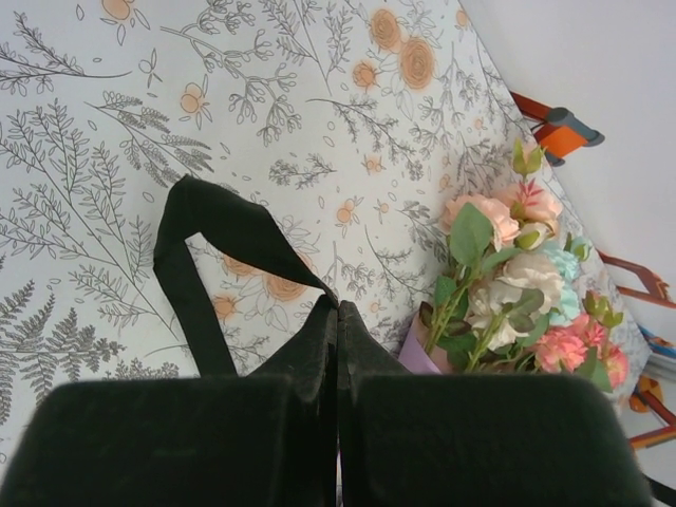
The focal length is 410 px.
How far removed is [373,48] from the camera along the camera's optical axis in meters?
0.312

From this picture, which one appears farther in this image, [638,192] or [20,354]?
[638,192]

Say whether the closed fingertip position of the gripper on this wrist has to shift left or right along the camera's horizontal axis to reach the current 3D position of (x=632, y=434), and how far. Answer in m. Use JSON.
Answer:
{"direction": "right", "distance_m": 0.021}

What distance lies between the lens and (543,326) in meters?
0.460

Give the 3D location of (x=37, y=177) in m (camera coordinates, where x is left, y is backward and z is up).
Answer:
(0.155, -0.214, 0.040)

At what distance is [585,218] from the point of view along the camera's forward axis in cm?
57.3

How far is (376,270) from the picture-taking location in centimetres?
36.5

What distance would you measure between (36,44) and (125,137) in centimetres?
5.6

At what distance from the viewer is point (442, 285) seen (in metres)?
0.365

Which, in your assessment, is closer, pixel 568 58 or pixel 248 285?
pixel 248 285

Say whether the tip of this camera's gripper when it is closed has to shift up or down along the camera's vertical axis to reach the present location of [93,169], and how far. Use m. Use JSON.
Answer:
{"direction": "up", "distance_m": 0.066}

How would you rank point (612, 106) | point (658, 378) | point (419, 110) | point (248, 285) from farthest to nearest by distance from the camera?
point (658, 378)
point (612, 106)
point (419, 110)
point (248, 285)

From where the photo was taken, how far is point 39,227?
220mm

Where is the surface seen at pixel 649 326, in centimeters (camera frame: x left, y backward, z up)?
(-59.7, -77.6, -13.8)

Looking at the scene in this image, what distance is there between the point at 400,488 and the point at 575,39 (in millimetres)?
423

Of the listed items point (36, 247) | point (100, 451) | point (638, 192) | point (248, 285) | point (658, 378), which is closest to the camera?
point (100, 451)

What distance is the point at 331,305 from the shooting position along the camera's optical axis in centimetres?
13.4

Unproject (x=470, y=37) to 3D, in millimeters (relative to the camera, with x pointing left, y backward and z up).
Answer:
(-122, -367, 194)

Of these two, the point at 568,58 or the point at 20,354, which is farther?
the point at 568,58

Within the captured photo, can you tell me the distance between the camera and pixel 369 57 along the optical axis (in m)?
0.312

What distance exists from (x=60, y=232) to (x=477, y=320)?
36.4 centimetres

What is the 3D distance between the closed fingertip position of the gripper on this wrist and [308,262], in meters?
0.174

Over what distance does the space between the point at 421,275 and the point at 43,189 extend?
30.6 centimetres

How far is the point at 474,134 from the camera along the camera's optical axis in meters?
0.398

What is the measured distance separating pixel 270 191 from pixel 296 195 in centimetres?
2.1

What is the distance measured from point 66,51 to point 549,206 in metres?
0.395

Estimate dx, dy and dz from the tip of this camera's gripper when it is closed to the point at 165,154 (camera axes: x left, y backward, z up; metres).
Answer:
(0.102, -0.097, 0.078)
